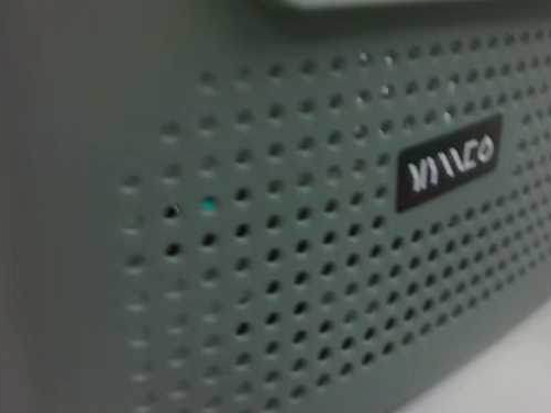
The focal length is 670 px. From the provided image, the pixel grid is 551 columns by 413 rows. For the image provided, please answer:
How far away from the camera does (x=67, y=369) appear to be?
15.8 cm

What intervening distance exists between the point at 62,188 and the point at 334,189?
0.261 feet

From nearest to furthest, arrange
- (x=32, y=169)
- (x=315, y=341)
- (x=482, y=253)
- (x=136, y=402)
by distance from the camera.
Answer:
1. (x=32, y=169)
2. (x=136, y=402)
3. (x=315, y=341)
4. (x=482, y=253)

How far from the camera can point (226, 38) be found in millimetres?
155

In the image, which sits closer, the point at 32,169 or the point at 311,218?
the point at 32,169

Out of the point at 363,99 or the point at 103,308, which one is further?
the point at 363,99

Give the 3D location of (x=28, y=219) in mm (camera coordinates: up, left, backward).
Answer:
(-3, 52, -143)

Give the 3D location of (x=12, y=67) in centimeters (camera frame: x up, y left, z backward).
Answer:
(2.7, 5.0, -13.2)

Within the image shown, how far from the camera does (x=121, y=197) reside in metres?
0.153

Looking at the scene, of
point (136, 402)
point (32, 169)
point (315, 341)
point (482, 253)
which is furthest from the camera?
point (482, 253)

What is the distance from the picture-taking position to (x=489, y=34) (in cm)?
21.9

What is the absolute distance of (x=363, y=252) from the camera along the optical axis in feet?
0.688

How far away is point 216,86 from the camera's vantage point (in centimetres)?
15.8

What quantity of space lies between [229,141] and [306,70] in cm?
2.8

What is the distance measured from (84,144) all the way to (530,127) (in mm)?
179

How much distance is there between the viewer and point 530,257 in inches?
11.60

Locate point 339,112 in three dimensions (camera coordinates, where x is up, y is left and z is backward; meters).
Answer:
(0.026, -0.018, -0.185)

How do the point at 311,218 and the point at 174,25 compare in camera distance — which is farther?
the point at 311,218

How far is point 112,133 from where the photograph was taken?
0.481 feet

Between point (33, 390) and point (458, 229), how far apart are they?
15.3 cm

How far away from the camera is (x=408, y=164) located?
0.210 meters
